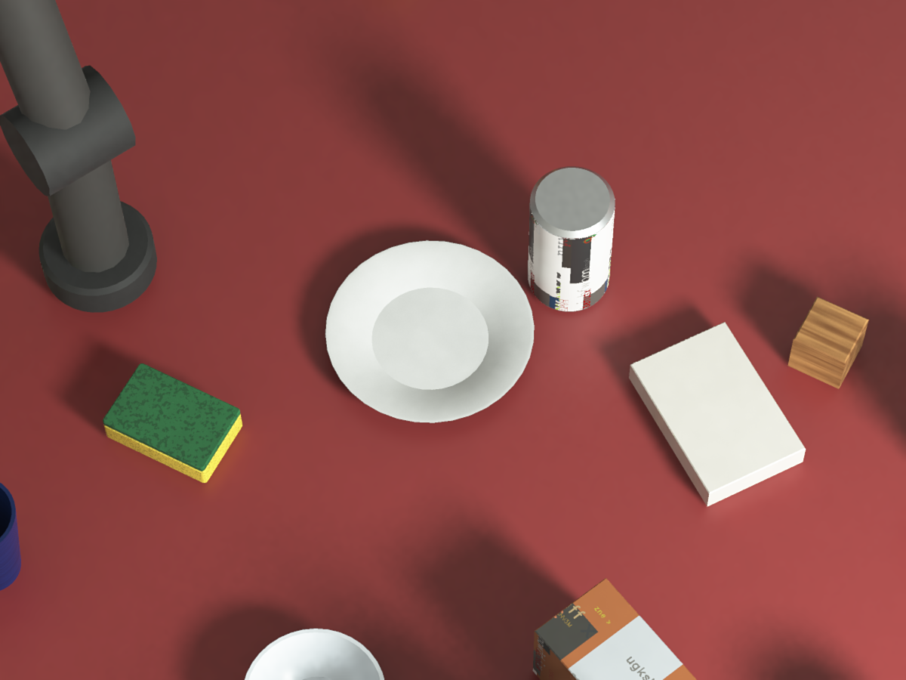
viewer distance to the plate located at (429,332): 7 feet.
the can located at (570,238) camera range: 7 feet.
the cube located at (827,342) camera range: 7 feet.
the plate located at (429,332) to the cube located at (827,342) straight line: 1 foot.
camera range to the sponge located at (173,422): 7 feet.
line length the can located at (570,238) to the sponge located at (173,422): 1 foot.
